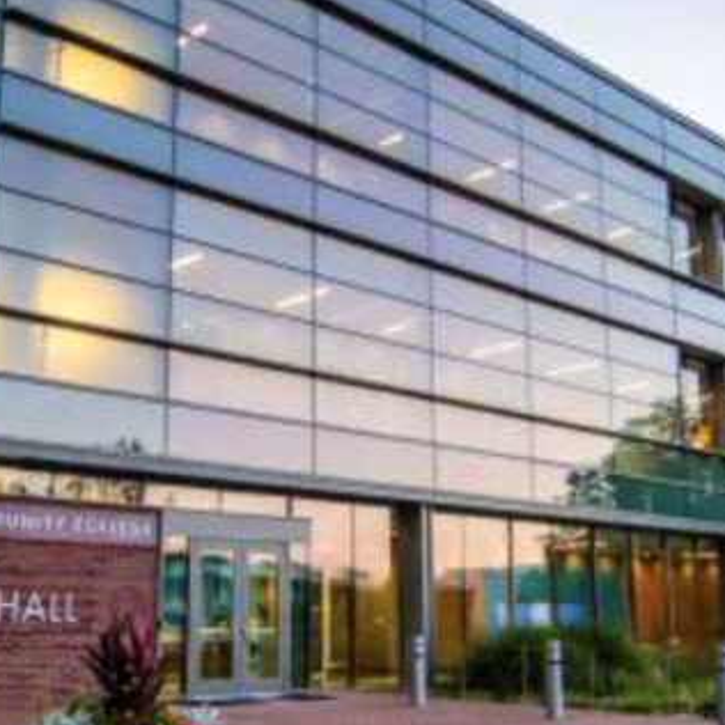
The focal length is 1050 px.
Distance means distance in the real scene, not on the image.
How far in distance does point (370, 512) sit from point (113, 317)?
23.4 ft

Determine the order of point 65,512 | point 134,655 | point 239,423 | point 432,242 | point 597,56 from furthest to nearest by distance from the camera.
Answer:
point 597,56 > point 432,242 > point 239,423 > point 65,512 > point 134,655

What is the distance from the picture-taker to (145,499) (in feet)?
59.4

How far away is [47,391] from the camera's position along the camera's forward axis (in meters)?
16.9

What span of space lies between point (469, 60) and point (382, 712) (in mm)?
17072

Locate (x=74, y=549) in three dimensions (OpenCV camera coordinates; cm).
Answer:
(-456, 296, 1633)

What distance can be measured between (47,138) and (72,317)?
10.3 ft

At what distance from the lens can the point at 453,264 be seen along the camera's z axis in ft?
81.5

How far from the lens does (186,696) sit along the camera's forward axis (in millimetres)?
17708

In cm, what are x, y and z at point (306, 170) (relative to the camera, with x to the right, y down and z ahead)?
(-120, -402, 2250)

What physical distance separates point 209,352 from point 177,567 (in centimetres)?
402

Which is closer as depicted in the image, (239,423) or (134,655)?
(134,655)

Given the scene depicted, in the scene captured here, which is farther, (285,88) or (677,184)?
(677,184)

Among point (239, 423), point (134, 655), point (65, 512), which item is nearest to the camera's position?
point (134, 655)

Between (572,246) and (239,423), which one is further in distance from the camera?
(572,246)

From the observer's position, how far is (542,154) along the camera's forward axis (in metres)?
28.7

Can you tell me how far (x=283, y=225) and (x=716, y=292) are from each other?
671 inches

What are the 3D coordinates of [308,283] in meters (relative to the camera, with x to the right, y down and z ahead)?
(-1.12, -1.62, 21.80)

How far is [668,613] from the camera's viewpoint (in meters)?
28.6

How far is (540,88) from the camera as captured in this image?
29.1 meters

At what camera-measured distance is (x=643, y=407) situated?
29055 millimetres

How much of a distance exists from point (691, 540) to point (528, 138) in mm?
12159

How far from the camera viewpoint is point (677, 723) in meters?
14.7
